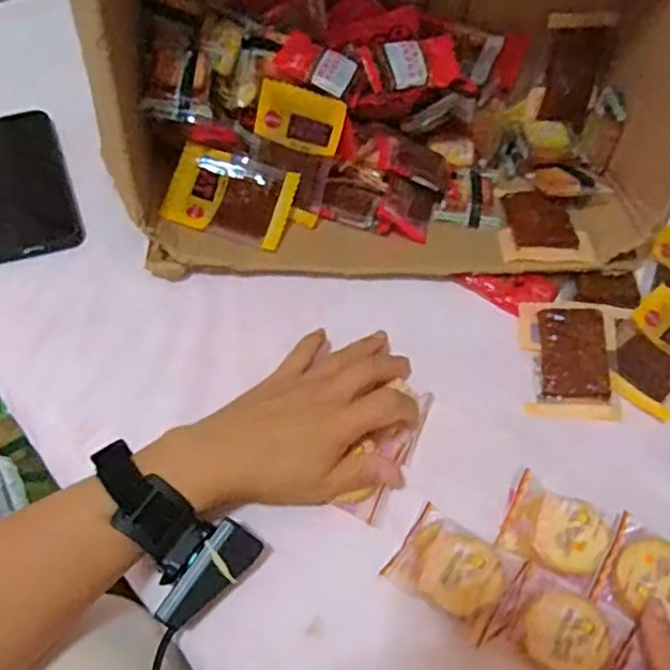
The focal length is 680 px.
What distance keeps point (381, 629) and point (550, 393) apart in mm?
211

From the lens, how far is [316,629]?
15.06 inches

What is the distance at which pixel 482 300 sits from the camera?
53.1 centimetres

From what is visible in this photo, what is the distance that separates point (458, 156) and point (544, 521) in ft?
1.069

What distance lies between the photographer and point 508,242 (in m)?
0.553

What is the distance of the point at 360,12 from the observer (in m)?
0.565

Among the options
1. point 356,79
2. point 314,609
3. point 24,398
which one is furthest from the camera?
point 356,79

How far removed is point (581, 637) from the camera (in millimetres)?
383

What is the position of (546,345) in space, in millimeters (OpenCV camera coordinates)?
(150, 9, 498)

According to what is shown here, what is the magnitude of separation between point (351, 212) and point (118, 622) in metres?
0.349

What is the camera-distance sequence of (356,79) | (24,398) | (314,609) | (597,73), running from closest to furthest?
(314,609) → (24,398) → (356,79) → (597,73)

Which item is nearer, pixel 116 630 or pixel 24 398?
pixel 116 630

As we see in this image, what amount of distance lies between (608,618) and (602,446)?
4.66 inches

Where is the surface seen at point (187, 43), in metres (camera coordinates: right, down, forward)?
(-0.114, -0.220, 0.541)

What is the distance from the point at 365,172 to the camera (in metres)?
0.567

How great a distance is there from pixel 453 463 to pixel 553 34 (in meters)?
0.367

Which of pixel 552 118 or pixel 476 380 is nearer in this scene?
pixel 476 380

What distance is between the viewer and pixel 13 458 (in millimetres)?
538

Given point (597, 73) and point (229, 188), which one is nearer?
point (229, 188)

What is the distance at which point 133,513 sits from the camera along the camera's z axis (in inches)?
13.88

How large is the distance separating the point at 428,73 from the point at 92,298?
304 millimetres

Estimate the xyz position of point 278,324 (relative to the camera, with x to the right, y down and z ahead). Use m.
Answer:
(-0.042, -0.006, 0.505)

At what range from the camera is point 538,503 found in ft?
1.414
